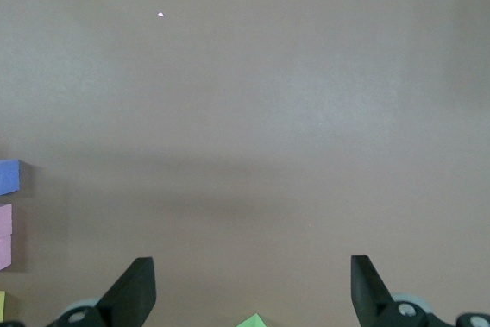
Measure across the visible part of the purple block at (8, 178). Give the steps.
Physical span ≈ 6.1 cm
Endpoints: (8, 160), (8, 192)
Span in pixels = 192 - 160 = 32 px
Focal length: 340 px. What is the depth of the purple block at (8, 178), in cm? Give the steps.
Distance from the camera = focal length · physical span / span in pixels = 340 · 6.1 / 32 = 64.8 cm
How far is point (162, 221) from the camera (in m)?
0.635
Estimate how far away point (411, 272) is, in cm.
63.1
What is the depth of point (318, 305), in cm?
63.9
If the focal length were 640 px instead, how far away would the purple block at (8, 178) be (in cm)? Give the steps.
Distance from the camera = focal length · physical span / span in pixels = 640 · 6.1 / 32 = 122.0 cm
